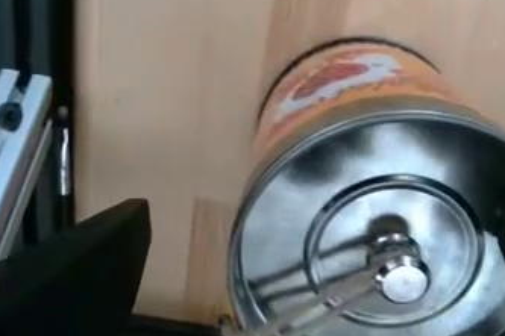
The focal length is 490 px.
### How much distance separates the camera from the orange label? Give it in inches. No need to be exact.
Approximately 5 inches.

### what correction lines the end effector up with the orange label? horizontal and vertical
Give it in inches. No need to be exact.
Jog 0 inches to the right and 1 inch up.

### In the photo, does the tin can appear to the left of the hand?
no

